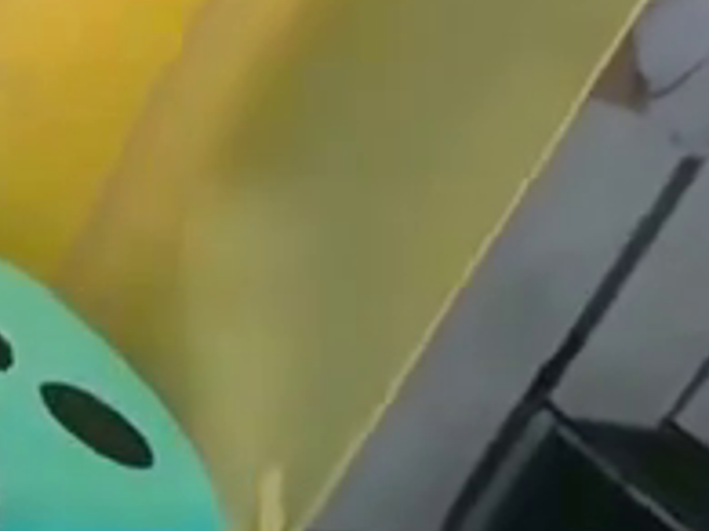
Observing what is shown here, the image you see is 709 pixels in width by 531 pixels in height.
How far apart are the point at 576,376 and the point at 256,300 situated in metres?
1.961

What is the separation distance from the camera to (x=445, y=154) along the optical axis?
0.549 ft

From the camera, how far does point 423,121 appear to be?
16.9 centimetres

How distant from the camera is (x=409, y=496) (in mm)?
2038

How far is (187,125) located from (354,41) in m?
0.032

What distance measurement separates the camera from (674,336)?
2217mm

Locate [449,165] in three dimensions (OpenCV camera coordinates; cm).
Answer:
(1.3, -1.4, 16.7)

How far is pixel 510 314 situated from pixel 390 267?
1716 millimetres

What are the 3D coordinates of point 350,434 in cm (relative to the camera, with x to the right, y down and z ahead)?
(-0.1, 2.4, 17.0)

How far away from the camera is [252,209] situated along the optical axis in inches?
7.23

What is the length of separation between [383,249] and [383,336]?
13 mm

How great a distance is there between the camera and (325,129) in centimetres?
17.8

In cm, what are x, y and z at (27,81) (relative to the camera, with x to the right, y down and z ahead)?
(-5.1, -2.8, 18.0)

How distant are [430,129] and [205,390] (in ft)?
0.177

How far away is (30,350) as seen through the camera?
0.139 metres

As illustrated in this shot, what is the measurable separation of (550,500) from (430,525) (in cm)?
23.2

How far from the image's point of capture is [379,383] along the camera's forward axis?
16.9cm

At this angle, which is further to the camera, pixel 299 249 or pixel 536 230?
pixel 536 230

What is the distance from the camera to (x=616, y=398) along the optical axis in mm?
2214

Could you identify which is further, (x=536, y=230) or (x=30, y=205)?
(x=536, y=230)
